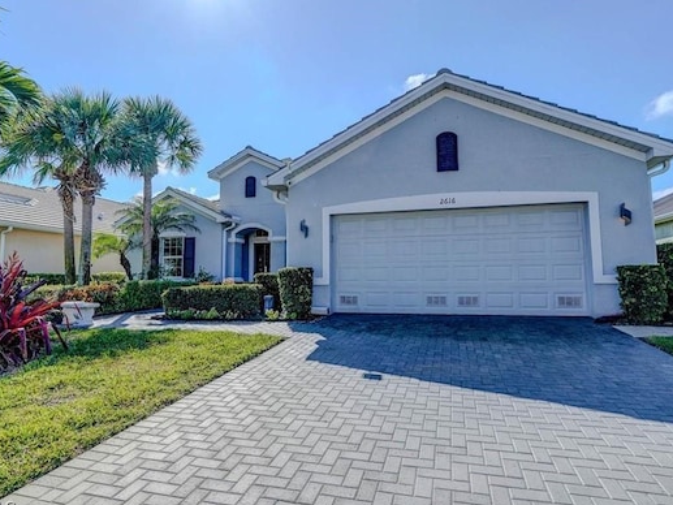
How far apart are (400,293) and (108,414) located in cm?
769

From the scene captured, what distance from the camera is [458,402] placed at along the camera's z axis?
14.2 feet

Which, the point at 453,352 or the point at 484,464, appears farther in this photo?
the point at 453,352

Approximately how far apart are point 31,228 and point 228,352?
17.1 metres

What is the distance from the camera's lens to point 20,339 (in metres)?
6.35

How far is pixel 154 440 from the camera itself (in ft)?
11.7

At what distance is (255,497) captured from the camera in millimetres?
2648

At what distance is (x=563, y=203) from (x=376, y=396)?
7539 millimetres

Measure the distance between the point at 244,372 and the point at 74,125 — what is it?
11.8 m

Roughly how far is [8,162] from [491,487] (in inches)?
647

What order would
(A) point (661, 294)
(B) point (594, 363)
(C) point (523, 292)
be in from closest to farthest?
1. (B) point (594, 363)
2. (A) point (661, 294)
3. (C) point (523, 292)

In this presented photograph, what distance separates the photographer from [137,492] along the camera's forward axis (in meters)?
2.75

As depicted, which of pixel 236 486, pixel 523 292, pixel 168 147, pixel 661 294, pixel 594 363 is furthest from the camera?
pixel 168 147

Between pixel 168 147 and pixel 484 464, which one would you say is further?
pixel 168 147

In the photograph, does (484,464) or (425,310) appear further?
(425,310)

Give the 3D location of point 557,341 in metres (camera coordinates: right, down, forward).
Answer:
(4.19, 1.68, 7.01)

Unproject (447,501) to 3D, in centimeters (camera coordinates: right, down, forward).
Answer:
(75, 169, 255)

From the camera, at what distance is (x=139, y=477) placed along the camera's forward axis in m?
2.95

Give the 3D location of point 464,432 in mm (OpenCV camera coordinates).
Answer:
(1225, 1725, 3584)

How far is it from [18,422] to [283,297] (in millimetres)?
6812

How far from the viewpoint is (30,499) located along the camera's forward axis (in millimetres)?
2694

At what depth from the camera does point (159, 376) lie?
5.33 m

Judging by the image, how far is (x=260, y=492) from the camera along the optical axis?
2.71 meters
